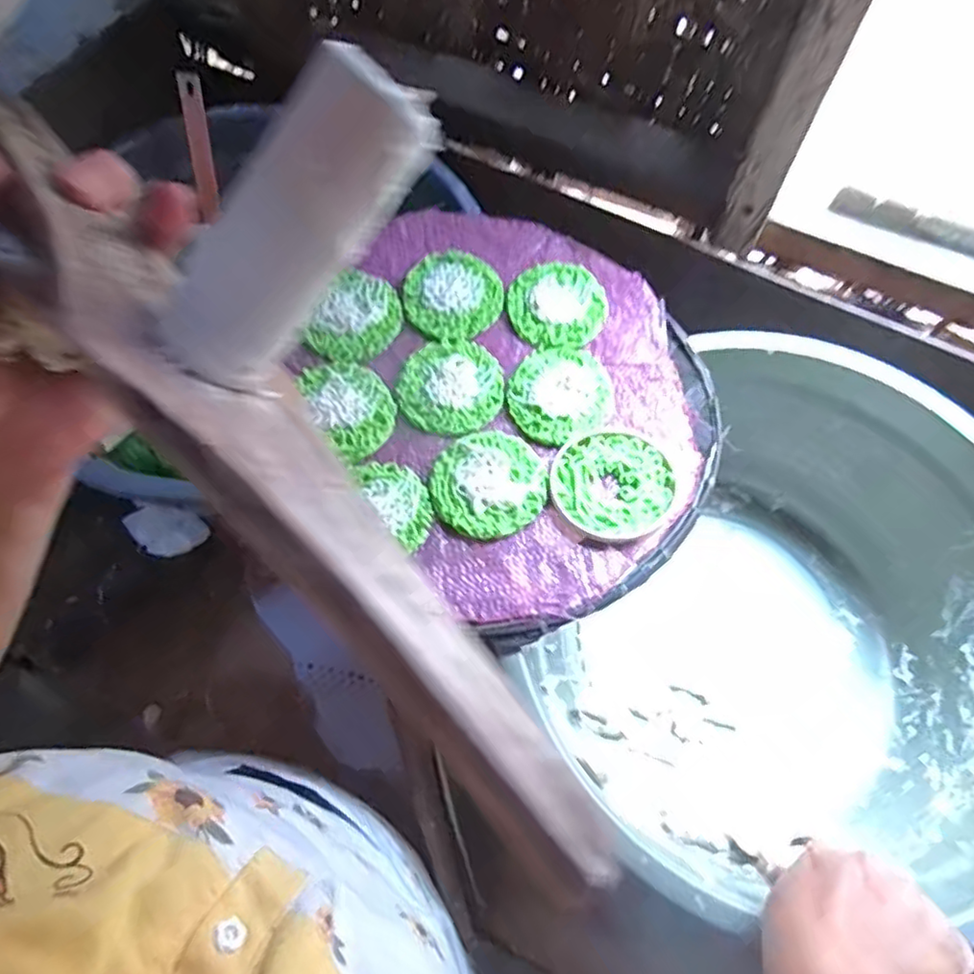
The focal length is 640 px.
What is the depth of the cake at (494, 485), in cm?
44.7
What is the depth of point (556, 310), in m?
0.513
